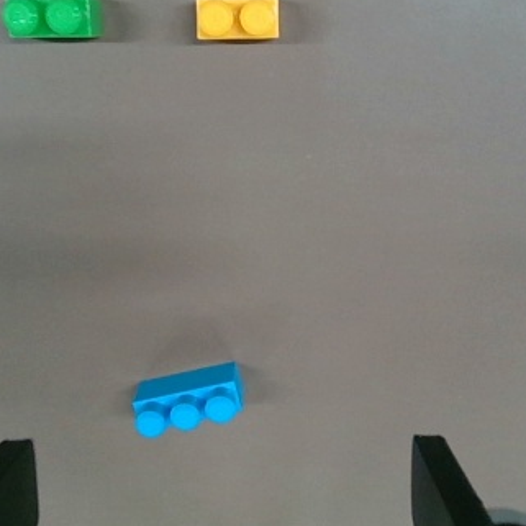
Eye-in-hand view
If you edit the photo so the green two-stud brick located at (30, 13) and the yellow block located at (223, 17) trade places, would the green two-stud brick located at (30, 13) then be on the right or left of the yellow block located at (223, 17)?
Right
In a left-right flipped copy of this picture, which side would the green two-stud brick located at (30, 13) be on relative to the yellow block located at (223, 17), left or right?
Right
